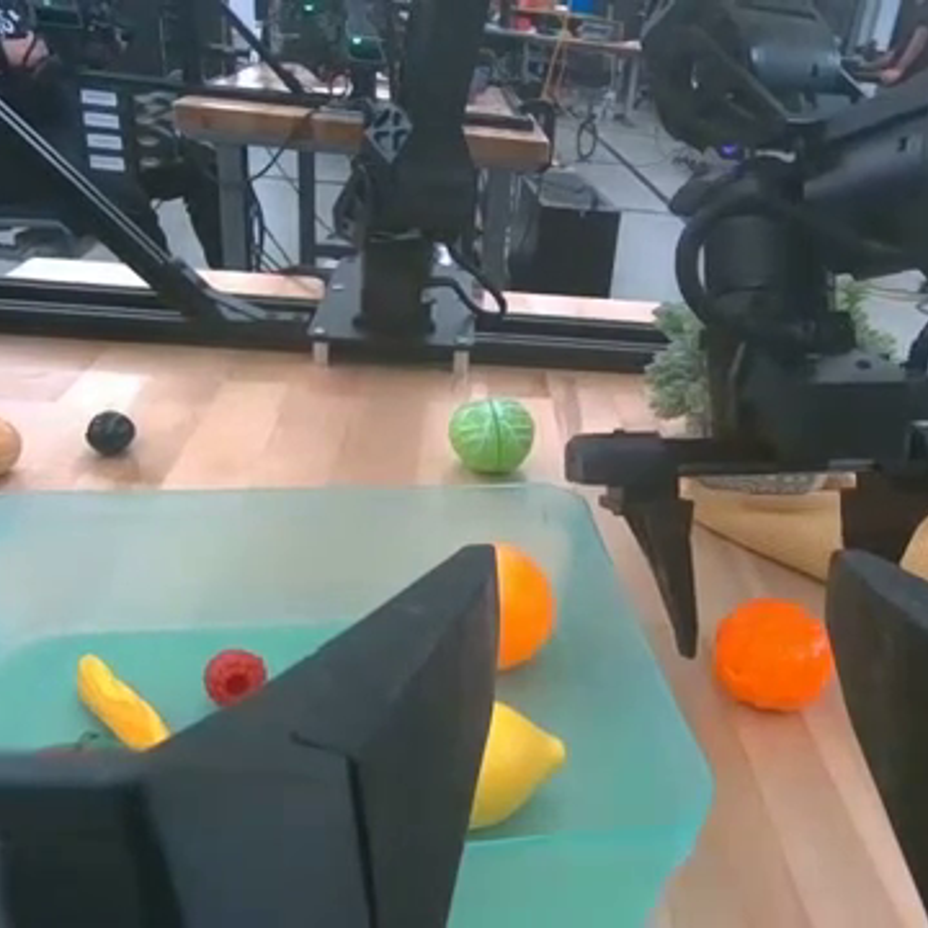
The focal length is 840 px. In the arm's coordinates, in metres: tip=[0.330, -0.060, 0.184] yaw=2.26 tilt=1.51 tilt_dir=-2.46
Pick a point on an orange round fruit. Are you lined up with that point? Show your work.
Orange round fruit: pixel (774, 666)
Spot straight below the gripper: below the picture
Offset right in the picture ≈ 0.097 m
Offset up in the picture ≈ 0.197 m
Picture right, in the arm's axes = (cos(yaw), sin(yaw)) = (cos(2.26), sin(2.26)) = (-0.636, 0.772)
Picture up, in the arm's axes = (-sin(yaw), cos(yaw)) = (-0.772, -0.636)
Move = offset right * picture right + offset up * picture up = 0.097 * (-0.636, 0.772) + 0.197 * (-0.772, -0.636) = (-0.214, -0.050) m
New position = tip + move = (0.330, -0.060) + (-0.214, -0.050) = (0.116, -0.110) m
Length of the move = sqrt((-0.214)^2 + (-0.050)^2) = 0.220 m
Lined up (within 0.02 m)? 0.220 >= 0.02, so no
